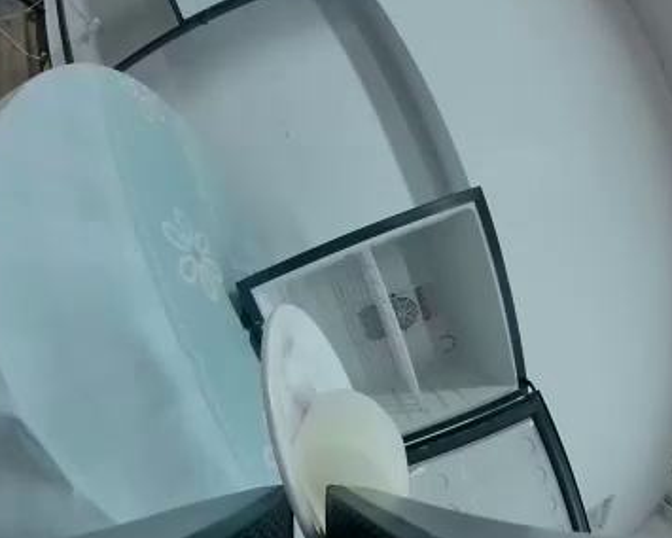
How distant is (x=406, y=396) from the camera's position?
59.8 cm

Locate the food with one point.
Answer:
[345, 446]

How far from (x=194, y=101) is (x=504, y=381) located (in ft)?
4.613

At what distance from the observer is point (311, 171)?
1066 mm

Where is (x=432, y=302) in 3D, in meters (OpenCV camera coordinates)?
(0.238, 0.076, 0.690)

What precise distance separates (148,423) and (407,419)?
48.1 centimetres

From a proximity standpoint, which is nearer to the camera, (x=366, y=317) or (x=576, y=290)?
(x=366, y=317)

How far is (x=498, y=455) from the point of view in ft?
1.322

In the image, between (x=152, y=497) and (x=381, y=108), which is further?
(x=381, y=108)

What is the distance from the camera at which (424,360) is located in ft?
2.255

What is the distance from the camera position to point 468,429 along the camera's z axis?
43.4 centimetres

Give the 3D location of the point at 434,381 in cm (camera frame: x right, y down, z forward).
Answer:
(23.7, 25.7, 62.0)

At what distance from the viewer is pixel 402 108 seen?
1076 mm

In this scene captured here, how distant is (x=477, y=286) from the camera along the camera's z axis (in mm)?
540

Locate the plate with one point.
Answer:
[294,410]

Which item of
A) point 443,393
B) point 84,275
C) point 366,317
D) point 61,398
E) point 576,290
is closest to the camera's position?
point 61,398

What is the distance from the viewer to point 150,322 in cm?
26.2

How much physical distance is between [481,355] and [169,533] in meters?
0.670

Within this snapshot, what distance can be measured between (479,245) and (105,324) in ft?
1.802
